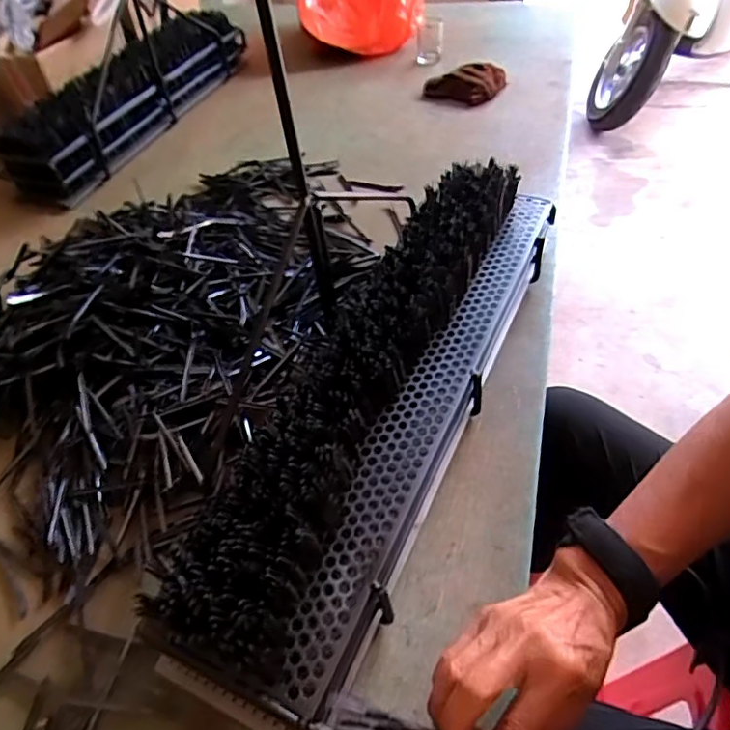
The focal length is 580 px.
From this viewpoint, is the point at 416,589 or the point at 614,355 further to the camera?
the point at 614,355

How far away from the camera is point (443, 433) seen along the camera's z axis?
492mm

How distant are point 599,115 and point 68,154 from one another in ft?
5.54

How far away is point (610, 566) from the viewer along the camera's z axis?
0.36m

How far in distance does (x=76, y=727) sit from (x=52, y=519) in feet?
0.60

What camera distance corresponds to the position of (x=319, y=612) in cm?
40.0

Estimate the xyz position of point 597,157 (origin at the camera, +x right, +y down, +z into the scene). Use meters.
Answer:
(0.753, -0.672, 1.849)

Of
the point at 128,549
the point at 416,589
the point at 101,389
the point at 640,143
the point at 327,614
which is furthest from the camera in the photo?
the point at 640,143

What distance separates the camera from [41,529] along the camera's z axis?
0.54 m

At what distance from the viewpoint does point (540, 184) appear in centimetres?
85.0

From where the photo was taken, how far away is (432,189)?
2.158ft

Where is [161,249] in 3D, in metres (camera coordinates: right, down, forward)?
(-0.234, -0.133, 0.660)

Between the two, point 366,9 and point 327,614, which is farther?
point 366,9

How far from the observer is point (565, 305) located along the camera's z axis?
1.45 metres

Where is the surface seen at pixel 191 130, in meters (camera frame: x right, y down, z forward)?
(-0.314, -0.425, 1.035)

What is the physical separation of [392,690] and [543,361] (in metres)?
0.35

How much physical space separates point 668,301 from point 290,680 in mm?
1385

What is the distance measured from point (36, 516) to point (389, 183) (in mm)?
629

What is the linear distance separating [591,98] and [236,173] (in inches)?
59.72

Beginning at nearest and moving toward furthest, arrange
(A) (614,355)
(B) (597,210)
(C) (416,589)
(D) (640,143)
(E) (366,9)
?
(C) (416,589), (E) (366,9), (A) (614,355), (B) (597,210), (D) (640,143)

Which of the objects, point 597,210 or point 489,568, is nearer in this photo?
point 489,568

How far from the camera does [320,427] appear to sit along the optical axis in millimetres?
446

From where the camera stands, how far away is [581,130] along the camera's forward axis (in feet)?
6.17
